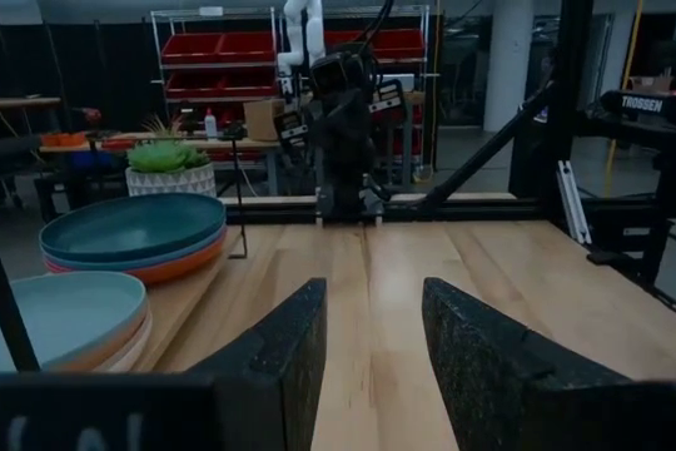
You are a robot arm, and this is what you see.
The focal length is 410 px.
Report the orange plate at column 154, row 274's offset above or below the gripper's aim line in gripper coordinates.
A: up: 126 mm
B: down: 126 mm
B: down: 126 mm
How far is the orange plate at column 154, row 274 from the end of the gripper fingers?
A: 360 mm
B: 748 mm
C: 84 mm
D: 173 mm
A: 360 mm
